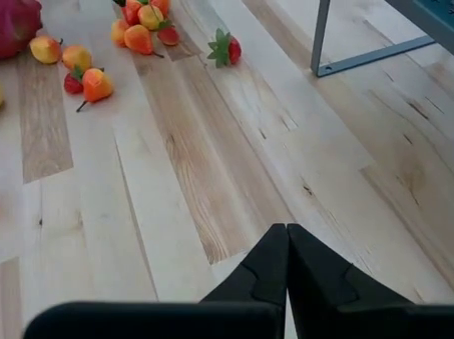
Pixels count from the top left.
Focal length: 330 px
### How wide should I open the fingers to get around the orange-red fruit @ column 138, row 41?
about 3.3 centimetres

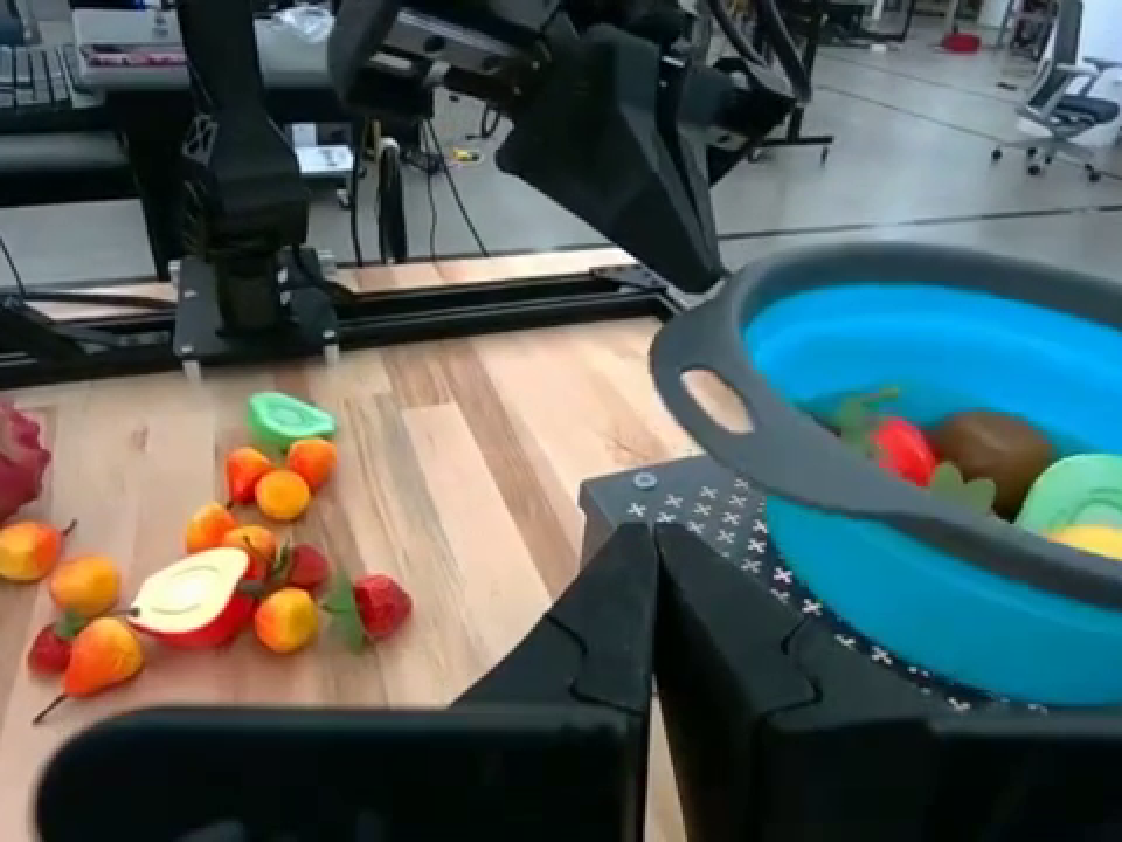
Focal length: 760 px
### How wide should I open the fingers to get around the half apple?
about 5.7 centimetres

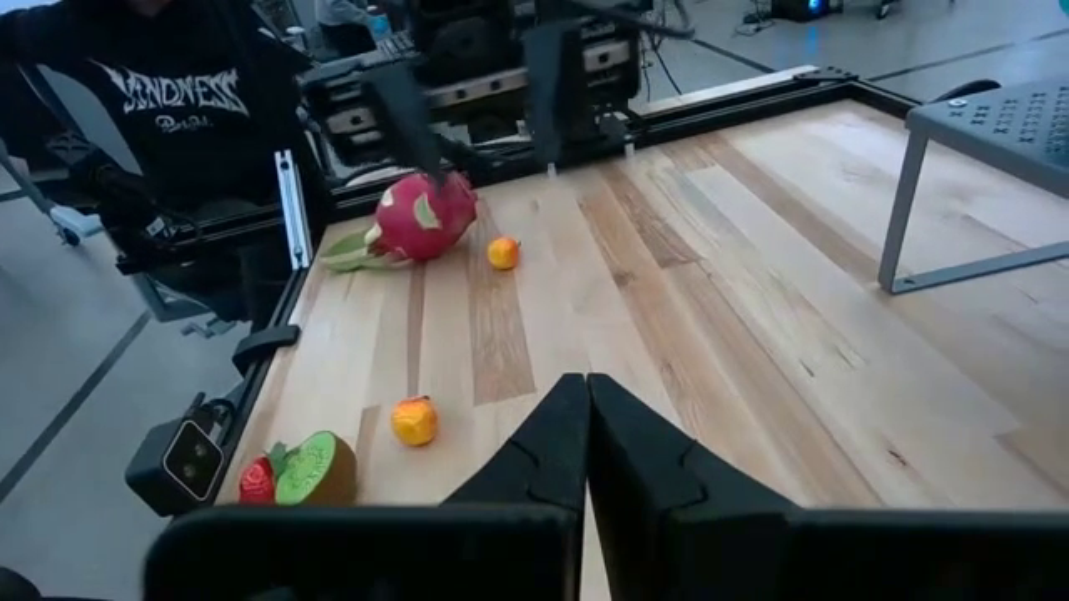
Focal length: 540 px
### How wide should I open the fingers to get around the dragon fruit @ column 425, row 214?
about 7.6 centimetres

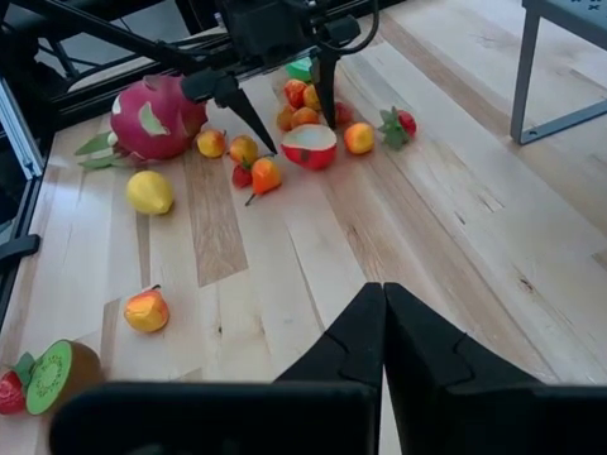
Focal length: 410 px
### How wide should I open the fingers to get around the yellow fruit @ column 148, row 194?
about 4.3 centimetres

